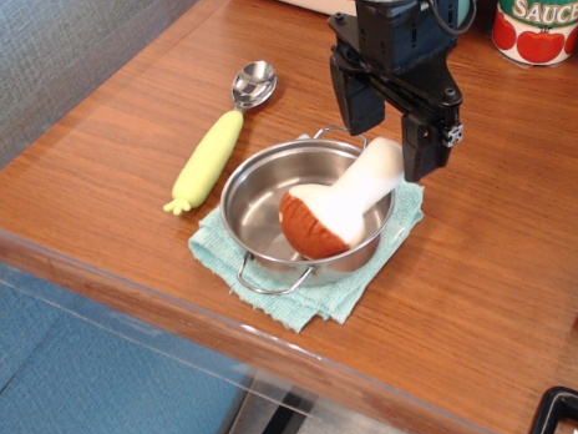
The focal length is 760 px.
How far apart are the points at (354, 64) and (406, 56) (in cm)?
4.8
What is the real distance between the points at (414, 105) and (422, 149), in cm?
2.3
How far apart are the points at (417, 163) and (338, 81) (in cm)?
7.0
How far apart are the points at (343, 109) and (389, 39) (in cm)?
8.3
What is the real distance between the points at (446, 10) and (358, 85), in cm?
7.4
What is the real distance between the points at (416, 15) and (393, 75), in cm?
3.2
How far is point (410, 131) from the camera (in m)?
0.388
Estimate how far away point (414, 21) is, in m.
0.370
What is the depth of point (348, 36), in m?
0.407
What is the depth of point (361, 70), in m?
0.419
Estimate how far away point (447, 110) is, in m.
0.373
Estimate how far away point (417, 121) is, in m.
0.380
